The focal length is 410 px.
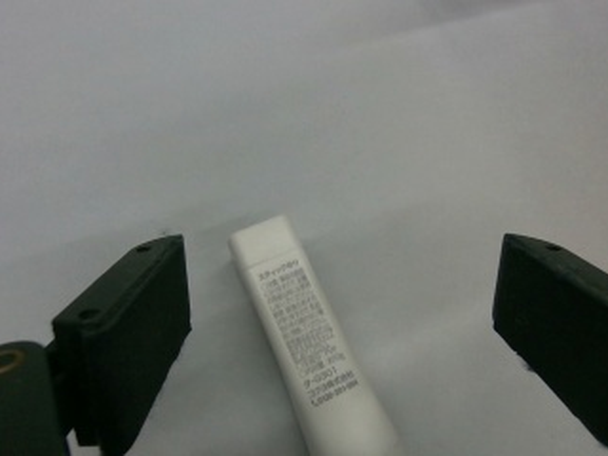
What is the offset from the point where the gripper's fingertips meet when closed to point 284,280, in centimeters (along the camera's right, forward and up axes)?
(-1.7, 0.3, -0.8)

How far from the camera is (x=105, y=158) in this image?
0.144 meters

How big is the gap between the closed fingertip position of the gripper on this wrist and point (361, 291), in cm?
3.0

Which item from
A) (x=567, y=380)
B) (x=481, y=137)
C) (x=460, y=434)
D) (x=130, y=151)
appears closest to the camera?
(x=567, y=380)

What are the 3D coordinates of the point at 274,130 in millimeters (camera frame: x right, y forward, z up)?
(-11, 156, 37)

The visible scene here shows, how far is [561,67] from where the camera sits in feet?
0.612

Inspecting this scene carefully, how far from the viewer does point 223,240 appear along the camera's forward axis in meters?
0.138

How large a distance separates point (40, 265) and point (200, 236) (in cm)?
4.9

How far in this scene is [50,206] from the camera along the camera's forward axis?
0.135 m

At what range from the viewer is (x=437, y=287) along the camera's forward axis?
0.141m

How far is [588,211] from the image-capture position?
0.160 m

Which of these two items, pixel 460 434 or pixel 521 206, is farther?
pixel 521 206

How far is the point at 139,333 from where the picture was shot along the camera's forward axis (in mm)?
74

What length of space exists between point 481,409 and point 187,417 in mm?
90

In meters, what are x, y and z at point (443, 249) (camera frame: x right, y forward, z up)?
(0.050, 0.147, -0.008)

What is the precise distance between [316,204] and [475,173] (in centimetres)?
6.5

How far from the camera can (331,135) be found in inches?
6.22

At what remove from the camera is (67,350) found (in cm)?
6.3

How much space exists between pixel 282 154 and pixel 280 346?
73 mm

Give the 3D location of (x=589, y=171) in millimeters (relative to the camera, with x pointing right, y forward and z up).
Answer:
(118, 167, 23)

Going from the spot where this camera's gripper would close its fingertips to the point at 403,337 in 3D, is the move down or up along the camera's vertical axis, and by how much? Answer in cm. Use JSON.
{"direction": "down", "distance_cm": 2.9}

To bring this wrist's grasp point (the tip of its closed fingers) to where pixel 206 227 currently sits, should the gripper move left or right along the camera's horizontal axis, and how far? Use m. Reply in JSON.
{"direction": "left", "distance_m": 0.045}

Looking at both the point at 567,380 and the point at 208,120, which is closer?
the point at 567,380

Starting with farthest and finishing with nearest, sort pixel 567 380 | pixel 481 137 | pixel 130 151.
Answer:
pixel 481 137, pixel 130 151, pixel 567 380

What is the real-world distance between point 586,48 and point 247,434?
0.728ft

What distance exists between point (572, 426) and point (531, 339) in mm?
72
